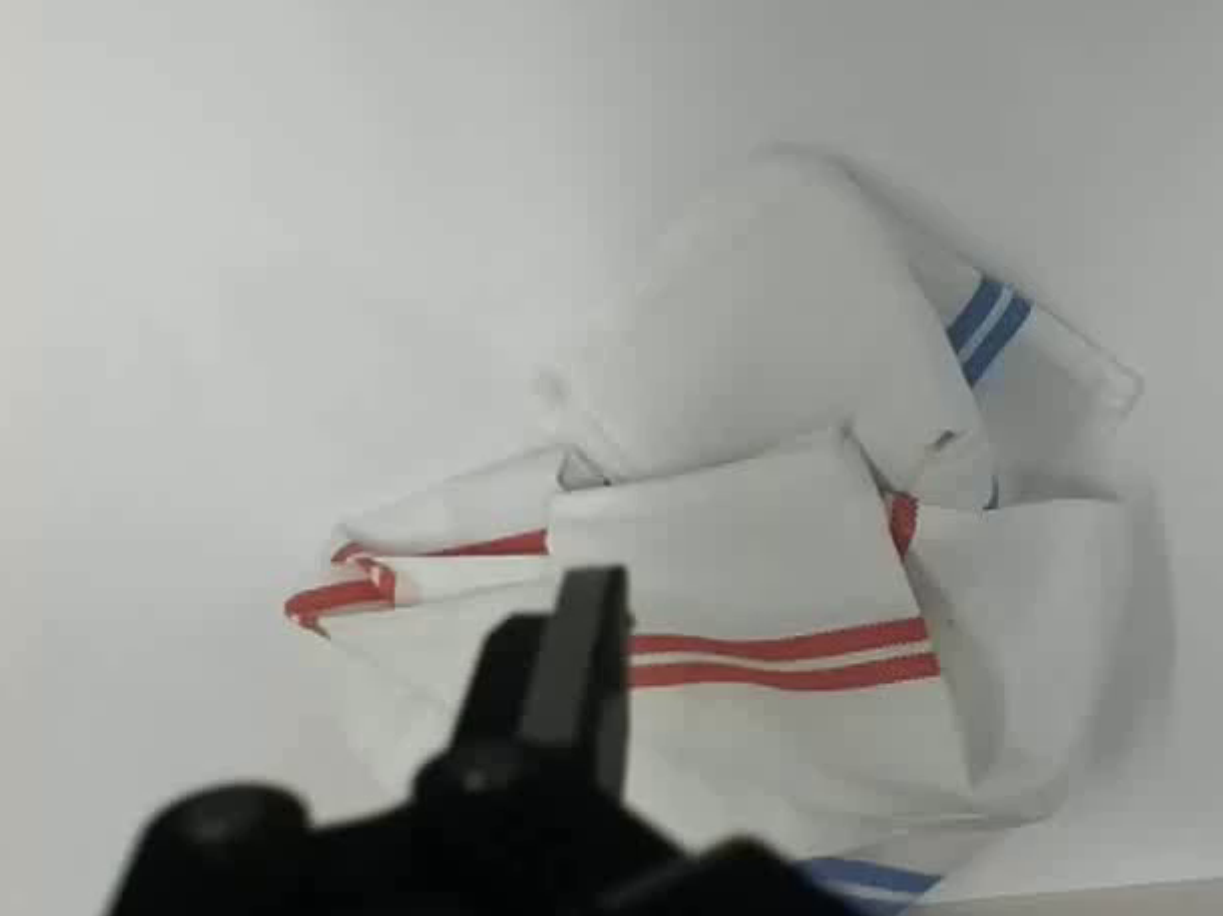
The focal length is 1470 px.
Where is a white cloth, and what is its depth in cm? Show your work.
Pixel: (770, 341)
Edges: (764, 449), (786, 151)
Size in pixels = √((786 - 764)² + (449 - 151)²) = 299 px
Actual size ≈ 11.4 cm
Distance = focal length · actual size / size in pixels = 1470 · 11.4 / 299 = 56.0 cm
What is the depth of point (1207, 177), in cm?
58.1
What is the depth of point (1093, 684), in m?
0.580
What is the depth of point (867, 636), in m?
0.547
